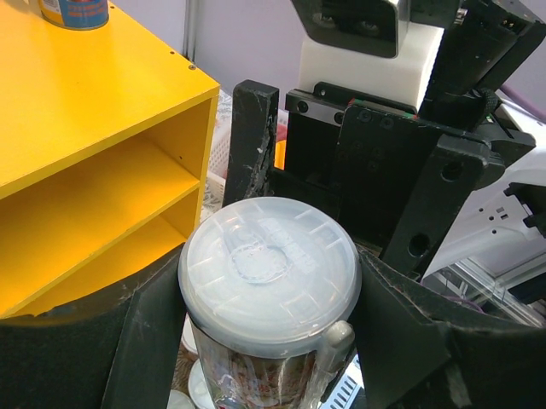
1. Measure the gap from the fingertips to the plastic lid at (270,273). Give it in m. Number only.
0.037
